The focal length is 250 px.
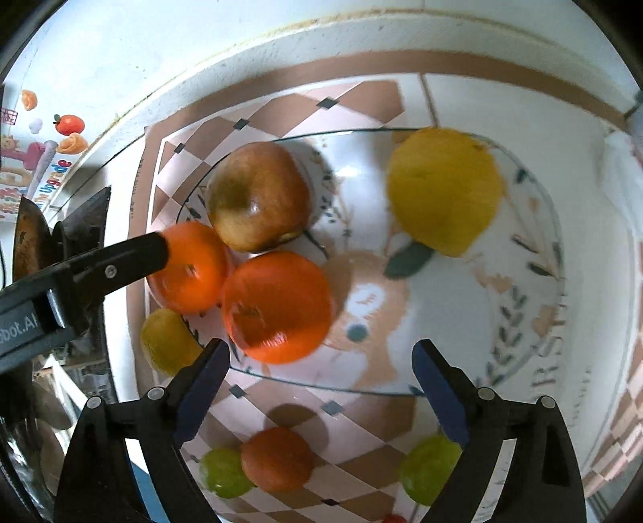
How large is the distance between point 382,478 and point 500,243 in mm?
204

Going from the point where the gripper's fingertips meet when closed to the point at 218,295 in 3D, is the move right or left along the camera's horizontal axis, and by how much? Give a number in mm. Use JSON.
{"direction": "left", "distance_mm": 67}

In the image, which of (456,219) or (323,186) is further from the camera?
(323,186)

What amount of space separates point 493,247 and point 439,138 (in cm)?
8.3

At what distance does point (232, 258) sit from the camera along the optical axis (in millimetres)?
161

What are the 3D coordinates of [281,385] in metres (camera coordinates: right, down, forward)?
(-0.030, 0.087, 0.178)

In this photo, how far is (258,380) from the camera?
183 millimetres

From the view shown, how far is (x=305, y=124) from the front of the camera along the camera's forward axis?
0.578 feet

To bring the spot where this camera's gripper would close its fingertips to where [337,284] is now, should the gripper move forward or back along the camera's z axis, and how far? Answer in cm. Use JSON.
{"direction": "forward", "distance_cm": 3.0}

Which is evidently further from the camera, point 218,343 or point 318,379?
point 318,379

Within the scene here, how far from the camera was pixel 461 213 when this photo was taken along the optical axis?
95 mm

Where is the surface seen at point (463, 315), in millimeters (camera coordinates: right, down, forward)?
(90, 26, 135)

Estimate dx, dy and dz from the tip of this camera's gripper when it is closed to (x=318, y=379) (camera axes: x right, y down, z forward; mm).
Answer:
(-2, 28, 13)

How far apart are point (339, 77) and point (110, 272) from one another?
0.220 meters

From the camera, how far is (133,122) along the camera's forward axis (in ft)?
0.695

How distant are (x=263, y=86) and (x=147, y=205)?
18.0 cm

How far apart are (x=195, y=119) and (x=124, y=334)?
27.6 centimetres

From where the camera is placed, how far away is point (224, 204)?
117 millimetres

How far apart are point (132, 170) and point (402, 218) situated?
1.124 ft

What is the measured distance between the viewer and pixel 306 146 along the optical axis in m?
0.149

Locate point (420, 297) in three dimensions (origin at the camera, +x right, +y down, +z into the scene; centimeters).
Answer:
(6.2, 1.5, 14.4)

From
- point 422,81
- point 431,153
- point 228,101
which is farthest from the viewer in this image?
point 228,101

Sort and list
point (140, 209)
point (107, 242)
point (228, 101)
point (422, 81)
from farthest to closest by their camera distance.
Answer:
point (107, 242) > point (140, 209) > point (228, 101) > point (422, 81)

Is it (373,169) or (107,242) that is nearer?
(373,169)

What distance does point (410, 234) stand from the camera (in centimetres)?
11.7

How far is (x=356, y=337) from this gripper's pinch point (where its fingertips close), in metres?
0.033

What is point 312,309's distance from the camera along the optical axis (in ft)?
0.389
